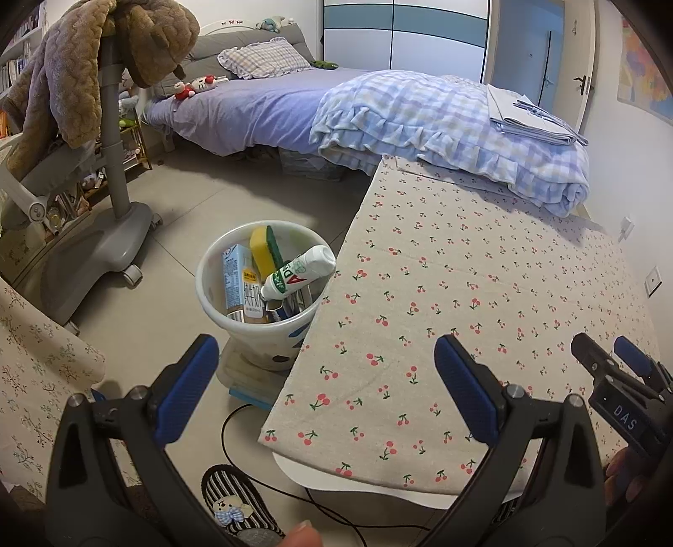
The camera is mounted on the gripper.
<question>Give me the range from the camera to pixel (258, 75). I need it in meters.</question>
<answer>1.222 m.</answer>
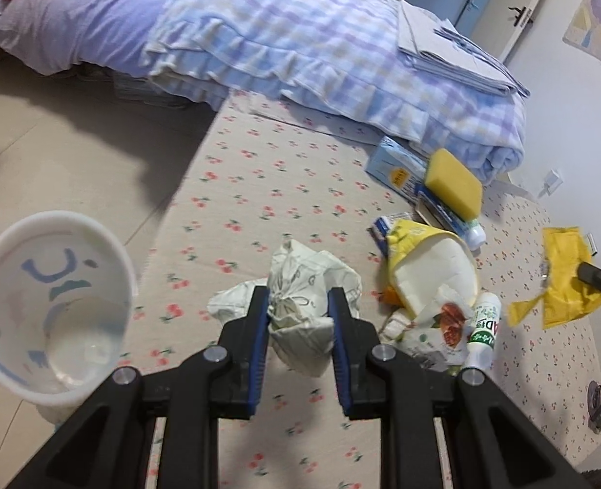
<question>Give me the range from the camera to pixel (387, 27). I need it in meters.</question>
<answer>0.391 m.</answer>
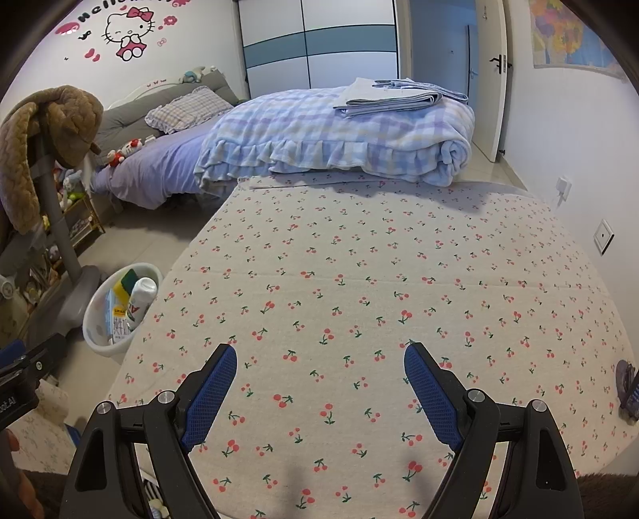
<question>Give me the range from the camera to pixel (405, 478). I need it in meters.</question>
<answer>0.140 m.</answer>
